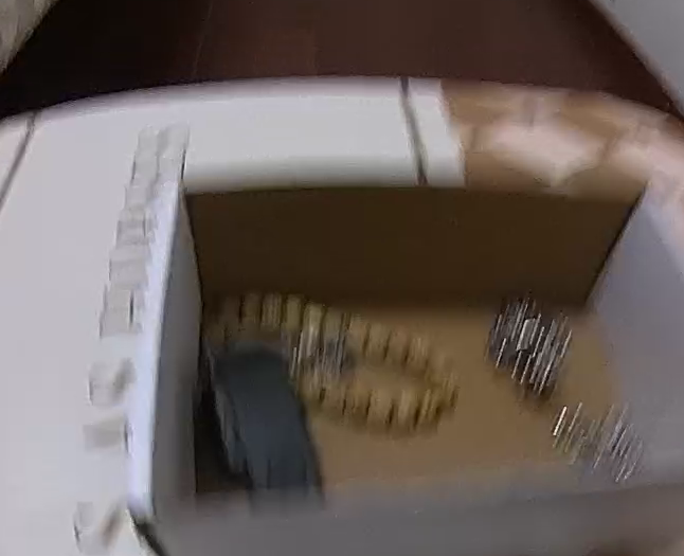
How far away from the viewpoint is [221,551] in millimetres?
157

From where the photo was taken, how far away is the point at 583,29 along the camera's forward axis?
5.444ft

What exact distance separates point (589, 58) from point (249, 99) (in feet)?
4.559

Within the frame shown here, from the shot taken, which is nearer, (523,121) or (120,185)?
(120,185)

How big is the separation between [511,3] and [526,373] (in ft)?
5.696

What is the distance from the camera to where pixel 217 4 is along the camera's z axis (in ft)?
5.131

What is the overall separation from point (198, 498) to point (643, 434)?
0.561 feet

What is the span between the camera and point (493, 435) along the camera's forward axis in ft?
0.768

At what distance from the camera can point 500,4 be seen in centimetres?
169.7

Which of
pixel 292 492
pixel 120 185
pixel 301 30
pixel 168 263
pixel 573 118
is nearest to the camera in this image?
pixel 292 492

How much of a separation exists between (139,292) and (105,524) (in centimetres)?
10.6

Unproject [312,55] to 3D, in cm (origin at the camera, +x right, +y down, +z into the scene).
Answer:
(-7.0, -49.2, 136.8)

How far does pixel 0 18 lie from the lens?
1.813 feet

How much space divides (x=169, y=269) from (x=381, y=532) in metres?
0.099

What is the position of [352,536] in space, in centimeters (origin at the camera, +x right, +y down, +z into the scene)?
(0.2, 6.6, 15.8)

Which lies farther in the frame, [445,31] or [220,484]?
[445,31]

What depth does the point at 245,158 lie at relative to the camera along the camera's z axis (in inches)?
13.53

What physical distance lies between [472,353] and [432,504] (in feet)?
0.395

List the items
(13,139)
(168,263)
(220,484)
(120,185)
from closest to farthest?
(168,263), (220,484), (120,185), (13,139)

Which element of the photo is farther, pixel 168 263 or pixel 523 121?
pixel 523 121

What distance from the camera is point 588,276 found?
0.269 meters

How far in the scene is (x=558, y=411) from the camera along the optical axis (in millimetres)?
243

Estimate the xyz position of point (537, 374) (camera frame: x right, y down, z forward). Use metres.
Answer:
(0.077, 0.036, 0.247)
